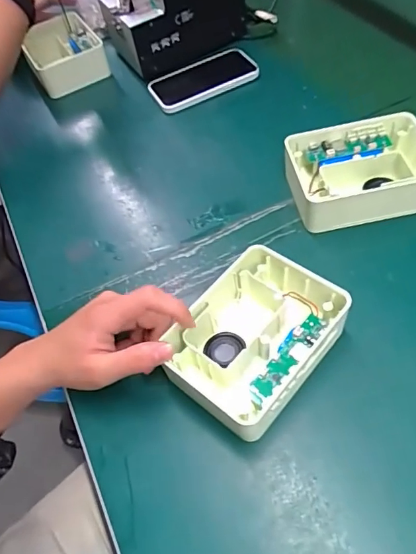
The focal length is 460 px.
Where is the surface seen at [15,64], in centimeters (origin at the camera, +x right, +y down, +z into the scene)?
(-30.5, -33.8, 73.2)

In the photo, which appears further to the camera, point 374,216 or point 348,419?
point 374,216

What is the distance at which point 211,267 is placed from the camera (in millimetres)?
477

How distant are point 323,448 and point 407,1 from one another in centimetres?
83.9

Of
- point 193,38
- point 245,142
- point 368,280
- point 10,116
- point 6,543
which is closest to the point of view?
point 368,280

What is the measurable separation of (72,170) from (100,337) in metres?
0.39

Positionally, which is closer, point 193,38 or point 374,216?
point 374,216

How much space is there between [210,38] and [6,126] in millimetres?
359

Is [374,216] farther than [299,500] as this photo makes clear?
Yes

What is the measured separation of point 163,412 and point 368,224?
282 mm

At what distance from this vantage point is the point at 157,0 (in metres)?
0.67

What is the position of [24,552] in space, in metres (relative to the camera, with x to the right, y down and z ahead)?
(-0.191, 0.288, 0.473)

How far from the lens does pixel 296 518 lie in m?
0.33

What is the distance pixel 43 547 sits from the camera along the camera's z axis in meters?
0.48

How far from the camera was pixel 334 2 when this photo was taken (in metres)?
0.78

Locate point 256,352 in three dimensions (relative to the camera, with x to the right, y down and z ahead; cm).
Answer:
(4.4, 6.8, 40.7)

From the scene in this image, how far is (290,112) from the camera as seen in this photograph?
62.2 centimetres

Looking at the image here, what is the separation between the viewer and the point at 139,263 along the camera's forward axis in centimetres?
48.9

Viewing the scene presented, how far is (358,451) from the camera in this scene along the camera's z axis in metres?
0.36

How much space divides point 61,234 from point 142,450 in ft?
0.95

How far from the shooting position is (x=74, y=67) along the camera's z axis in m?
0.68

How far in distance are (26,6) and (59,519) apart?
0.63 meters

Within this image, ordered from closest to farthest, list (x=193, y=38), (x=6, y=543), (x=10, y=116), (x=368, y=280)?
(x=368, y=280), (x=6, y=543), (x=193, y=38), (x=10, y=116)
